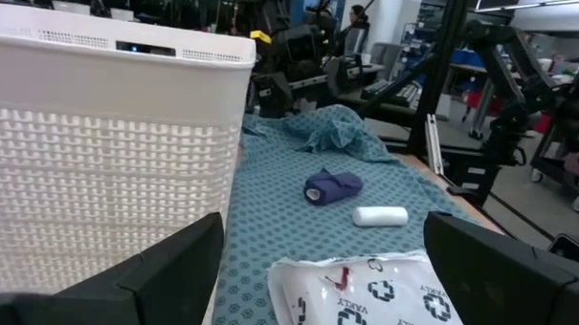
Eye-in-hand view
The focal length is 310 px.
Question: the depth at point (323, 88)?
[A] 21.1 in
[B] 35.2 in
Answer: A

Question: the depth at point (89, 62)?
[A] 2.1 in
[B] 1.0 in
[C] 4.3 in
Answer: C

Question: the depth at point (147, 274)?
[A] 2.5 in
[B] 5.5 in
Answer: A

Question: the depth at point (91, 145)?
[A] 4.8 in
[B] 2.9 in
Answer: A

Question: the depth at point (85, 41)?
[A] 37.1 in
[B] 9.8 in
[C] 19.1 in
Answer: C

